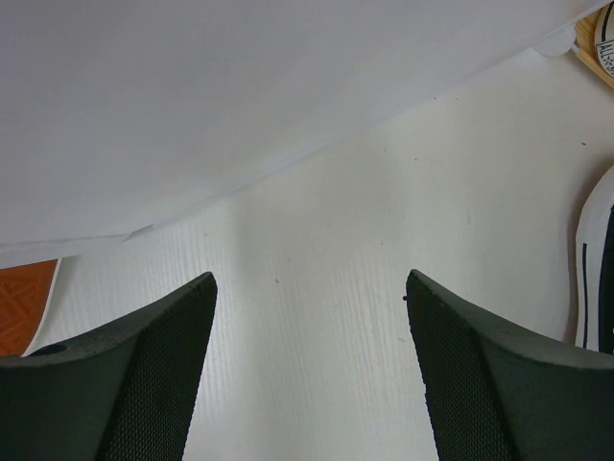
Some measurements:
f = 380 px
From the camera's point of view, which is nearer: the surface at column 437, row 335 or the surface at column 287, row 376?
1) the surface at column 437, row 335
2) the surface at column 287, row 376
1) the surface at column 437, row 335

Camera distance of the surface at column 346, row 411?
1) 32.0 centimetres
2) 18.5 centimetres
1) 32.0 centimetres

For the log: distance between the surface at column 71, row 423 and the surface at column 287, row 376?
1) 43.1 centimetres
2) 26.4 centimetres
2) 26.4 centimetres

Can you tell me whether the surface at column 71, row 423 or the surface at column 300, row 403 is closer to the camera?
1) the surface at column 300, row 403
2) the surface at column 71, row 423
2) the surface at column 71, row 423

What's the z-distance of the surface at column 545, row 323 from the camera?
1) 53.5 centimetres
2) 23.0 centimetres
3) 35.1 centimetres
3) 35.1 centimetres

Give me the range from the camera to the surface at column 380, row 132.
1) 56.8 centimetres
2) 32.3 centimetres
3) 100.0 centimetres
2) 32.3 centimetres

